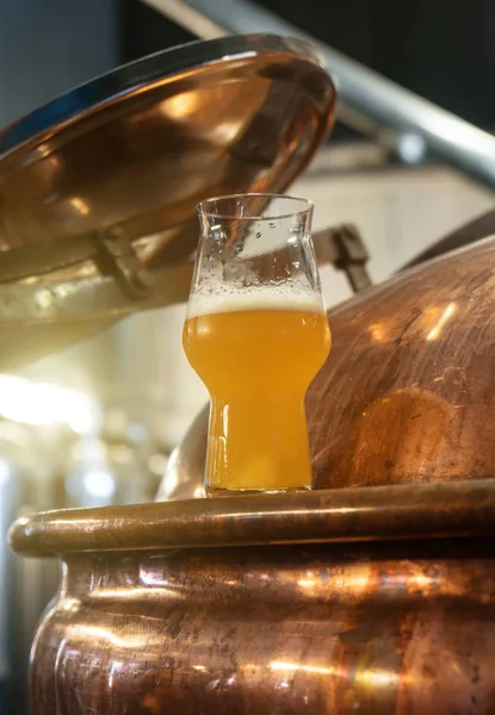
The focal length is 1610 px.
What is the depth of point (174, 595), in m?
0.794
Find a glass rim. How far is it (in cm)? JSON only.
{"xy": [253, 194], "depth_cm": 86.5}
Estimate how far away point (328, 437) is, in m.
0.887
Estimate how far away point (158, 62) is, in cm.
94.2
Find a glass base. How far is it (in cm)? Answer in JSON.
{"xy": [254, 491], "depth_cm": 83.9}
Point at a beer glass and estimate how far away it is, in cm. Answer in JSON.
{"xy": [255, 340], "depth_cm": 85.6}
